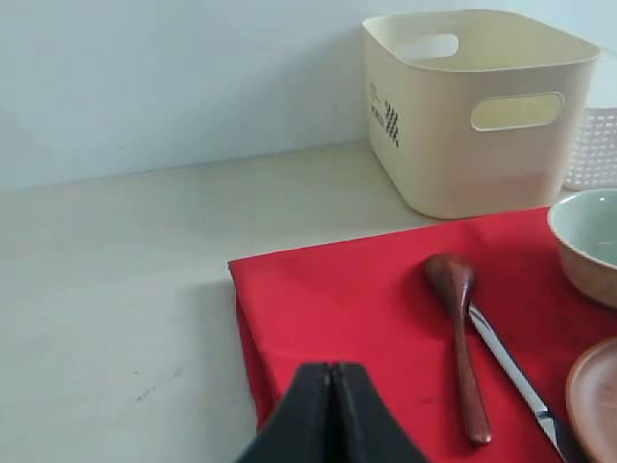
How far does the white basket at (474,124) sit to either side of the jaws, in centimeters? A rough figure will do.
It comes to 12 cm right.

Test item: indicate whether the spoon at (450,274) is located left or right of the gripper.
Looks like right.

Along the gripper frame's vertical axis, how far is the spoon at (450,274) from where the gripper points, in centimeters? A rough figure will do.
The gripper should go 9 cm down.

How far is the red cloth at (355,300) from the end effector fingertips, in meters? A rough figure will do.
Close to 0.30 m.

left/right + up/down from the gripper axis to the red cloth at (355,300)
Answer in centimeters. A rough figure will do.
Go 2 cm right and 11 cm down.

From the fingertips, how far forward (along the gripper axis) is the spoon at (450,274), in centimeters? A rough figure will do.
29 cm forward.

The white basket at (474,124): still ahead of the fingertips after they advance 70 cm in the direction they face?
nope

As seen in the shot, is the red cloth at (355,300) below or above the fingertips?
In the shot, the red cloth at (355,300) is above the fingertips.

